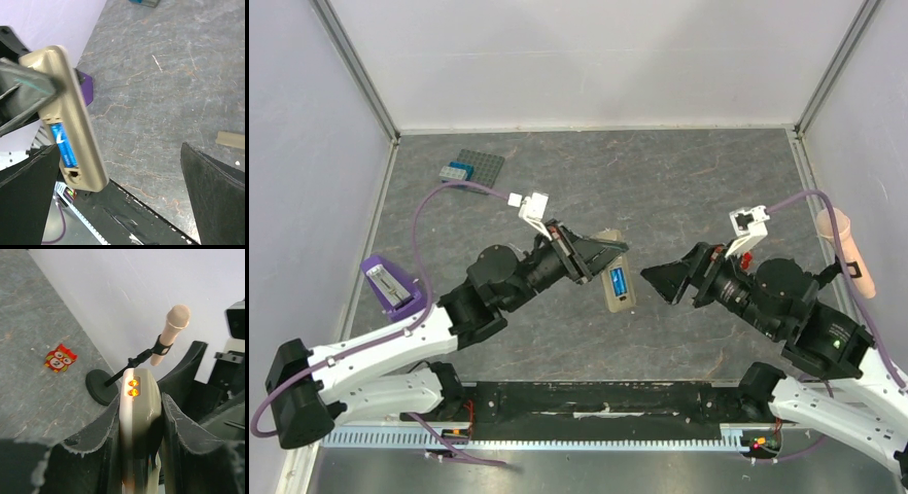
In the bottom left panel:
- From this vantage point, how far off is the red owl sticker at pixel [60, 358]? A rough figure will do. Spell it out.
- Five hundred twenty-four millimetres.
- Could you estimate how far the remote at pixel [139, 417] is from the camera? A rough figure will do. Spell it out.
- One hundred four millimetres.
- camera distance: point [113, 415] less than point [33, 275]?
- Yes.
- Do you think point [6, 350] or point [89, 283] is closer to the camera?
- Point [6, 350].
